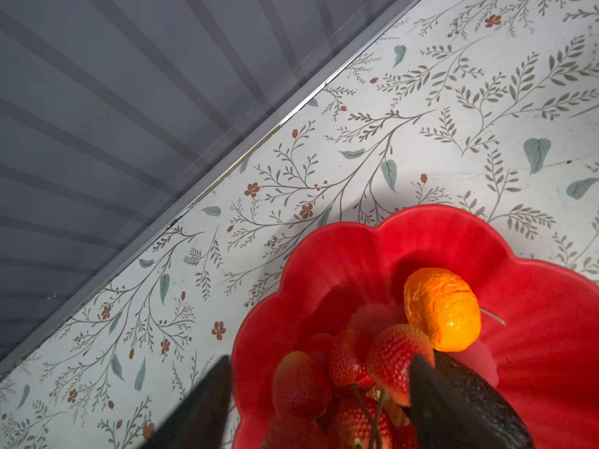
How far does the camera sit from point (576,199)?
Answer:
~17.6 centimeters
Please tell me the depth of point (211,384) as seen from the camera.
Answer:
~7.9 centimeters
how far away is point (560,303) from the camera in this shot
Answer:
~13.7 centimeters
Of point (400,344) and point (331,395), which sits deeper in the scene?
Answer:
Point (331,395)
